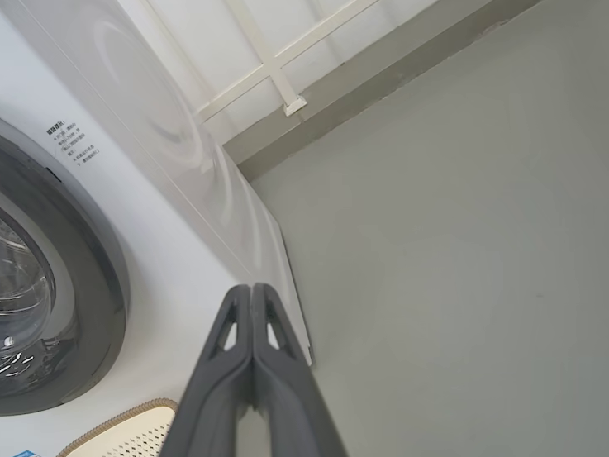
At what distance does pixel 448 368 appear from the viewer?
0.511 metres

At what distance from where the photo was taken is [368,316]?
24.49 inches

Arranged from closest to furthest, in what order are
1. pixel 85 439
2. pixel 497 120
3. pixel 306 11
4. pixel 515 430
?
pixel 515 430
pixel 85 439
pixel 497 120
pixel 306 11

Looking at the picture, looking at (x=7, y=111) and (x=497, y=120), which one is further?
(x=497, y=120)

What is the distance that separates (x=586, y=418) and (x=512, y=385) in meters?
0.068

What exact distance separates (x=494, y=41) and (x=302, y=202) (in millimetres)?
574

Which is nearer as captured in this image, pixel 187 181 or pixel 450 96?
pixel 187 181

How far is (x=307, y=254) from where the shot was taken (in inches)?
31.19

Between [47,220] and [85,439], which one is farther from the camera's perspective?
[85,439]

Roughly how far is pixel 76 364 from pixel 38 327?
0.074 m

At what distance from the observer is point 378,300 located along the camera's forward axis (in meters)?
0.636

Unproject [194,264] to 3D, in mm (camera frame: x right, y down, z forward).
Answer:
(-124, 41, 447)

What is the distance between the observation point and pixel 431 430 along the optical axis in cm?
46.7

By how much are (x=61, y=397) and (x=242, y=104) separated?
0.824 metres

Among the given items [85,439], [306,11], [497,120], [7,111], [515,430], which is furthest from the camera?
[306,11]

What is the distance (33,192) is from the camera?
0.330m

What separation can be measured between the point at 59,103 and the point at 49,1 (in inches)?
4.79

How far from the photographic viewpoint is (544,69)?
0.833 metres

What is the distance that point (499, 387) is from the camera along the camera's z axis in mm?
468

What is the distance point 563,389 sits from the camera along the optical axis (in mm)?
438

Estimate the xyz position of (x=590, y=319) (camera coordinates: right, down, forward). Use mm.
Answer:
(302, 97, 476)

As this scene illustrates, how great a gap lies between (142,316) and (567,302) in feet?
1.621

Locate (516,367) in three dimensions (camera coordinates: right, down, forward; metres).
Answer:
(0.228, 0.151, 0.476)
